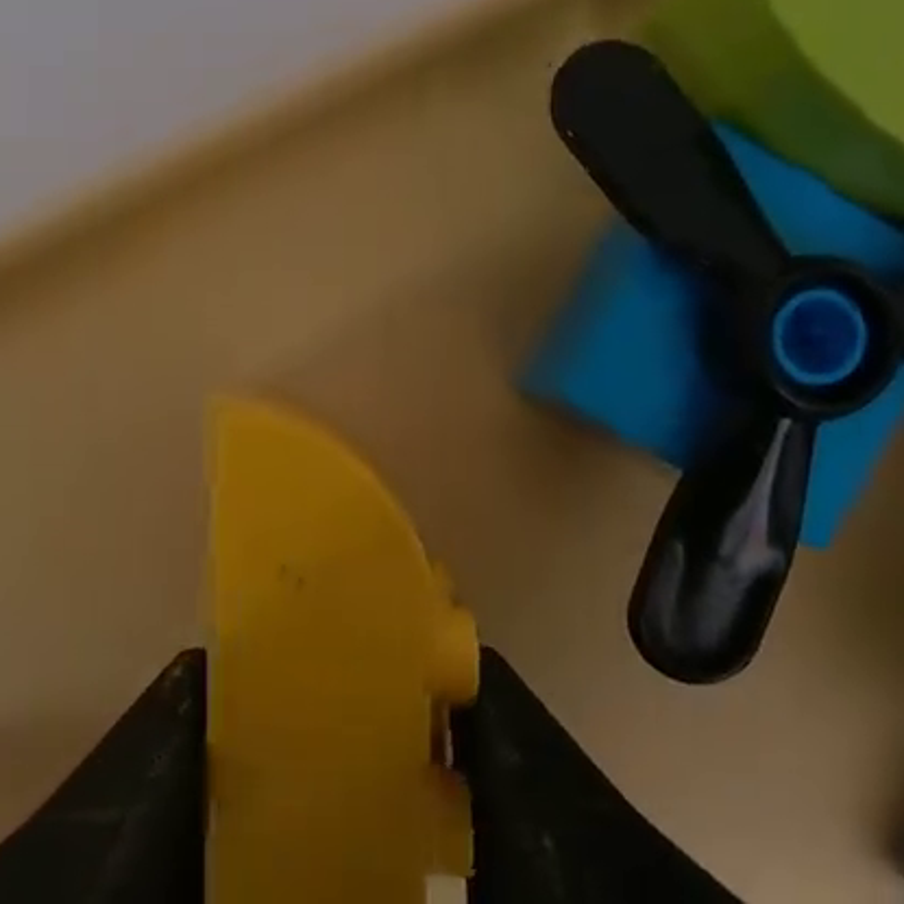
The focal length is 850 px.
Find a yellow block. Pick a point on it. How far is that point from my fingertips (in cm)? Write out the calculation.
Where the fingertips would meet: pixel (330, 698), depth ≈ 9.5 cm
Yellow block: pixel (343, 648), depth ≈ 8.0 cm
Ahead = object depth - fingertip depth = 8.0 - 9.5 = -1.5 cm
Right of the fingertips ≈ 0.1 cm
Down from the fingertips ≈ -1.0 cm
Straight-line distance = sqrt(ahead^2 + right^2 + down^2) = sqrt((-1.5)^2 + 0.1^2 + (-1.0)^2) = 1.8 cm
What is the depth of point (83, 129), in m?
0.106
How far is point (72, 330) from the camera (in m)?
0.106
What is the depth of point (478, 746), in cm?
8.0
